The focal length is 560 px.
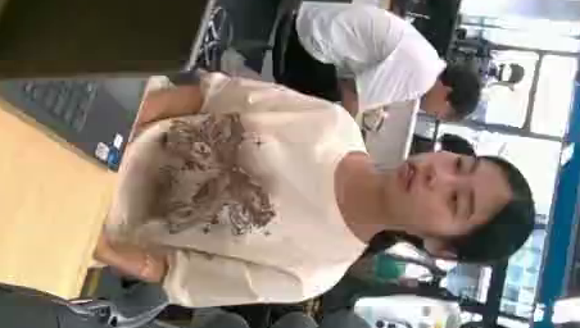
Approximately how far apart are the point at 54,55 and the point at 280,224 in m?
0.607

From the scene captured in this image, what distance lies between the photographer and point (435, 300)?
2.115m

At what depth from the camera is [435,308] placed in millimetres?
2108

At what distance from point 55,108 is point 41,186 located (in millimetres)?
86

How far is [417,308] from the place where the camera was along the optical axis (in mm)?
2109

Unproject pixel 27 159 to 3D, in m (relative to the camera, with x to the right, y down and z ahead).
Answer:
(-0.254, -0.005, 0.513)

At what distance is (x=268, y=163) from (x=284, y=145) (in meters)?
0.041

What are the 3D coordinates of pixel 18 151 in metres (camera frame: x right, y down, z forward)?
(-0.255, -0.012, 0.497)

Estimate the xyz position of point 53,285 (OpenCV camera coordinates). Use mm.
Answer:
(-267, 136, 595)

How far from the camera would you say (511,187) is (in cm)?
80.1

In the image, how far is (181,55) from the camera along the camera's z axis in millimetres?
303

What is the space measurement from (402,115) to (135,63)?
2936 mm

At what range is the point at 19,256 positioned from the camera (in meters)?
0.530

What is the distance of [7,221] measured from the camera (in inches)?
19.72

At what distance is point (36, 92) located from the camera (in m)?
0.485

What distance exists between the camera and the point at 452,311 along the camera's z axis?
212.9 centimetres
